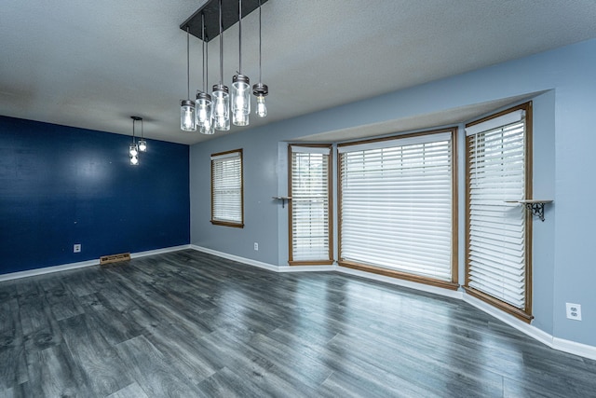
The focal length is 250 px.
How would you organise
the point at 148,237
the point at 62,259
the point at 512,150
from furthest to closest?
the point at 148,237, the point at 62,259, the point at 512,150

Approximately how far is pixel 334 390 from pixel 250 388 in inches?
22.1

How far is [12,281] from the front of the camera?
376cm

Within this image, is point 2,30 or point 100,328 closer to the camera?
point 2,30

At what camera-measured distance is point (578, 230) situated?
1.97 meters

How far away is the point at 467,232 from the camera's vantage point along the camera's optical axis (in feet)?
9.71

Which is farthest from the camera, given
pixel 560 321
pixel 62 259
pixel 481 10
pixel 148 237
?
pixel 148 237

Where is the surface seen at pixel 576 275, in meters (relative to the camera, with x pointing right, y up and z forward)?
(2.21, -0.61, 1.98)

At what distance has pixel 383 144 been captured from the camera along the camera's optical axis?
11.7ft

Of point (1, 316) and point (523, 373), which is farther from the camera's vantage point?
point (1, 316)

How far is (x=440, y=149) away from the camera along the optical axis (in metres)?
3.15

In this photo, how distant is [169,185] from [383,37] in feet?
17.0

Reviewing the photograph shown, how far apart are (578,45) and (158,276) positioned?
17.6ft

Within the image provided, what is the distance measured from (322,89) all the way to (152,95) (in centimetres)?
203

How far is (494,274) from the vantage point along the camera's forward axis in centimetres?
263

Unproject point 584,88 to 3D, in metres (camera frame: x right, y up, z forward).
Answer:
(2.23, 0.86, 1.95)

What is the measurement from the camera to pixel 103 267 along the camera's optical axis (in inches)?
172

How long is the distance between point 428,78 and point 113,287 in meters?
4.69

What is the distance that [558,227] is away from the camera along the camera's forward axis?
6.67 ft

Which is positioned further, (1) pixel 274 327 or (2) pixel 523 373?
(1) pixel 274 327

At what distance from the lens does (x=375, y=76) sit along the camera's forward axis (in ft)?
8.27

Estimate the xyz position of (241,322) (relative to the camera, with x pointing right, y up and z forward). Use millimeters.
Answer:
(-567, -1237, 2512)

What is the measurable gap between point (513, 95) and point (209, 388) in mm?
3353
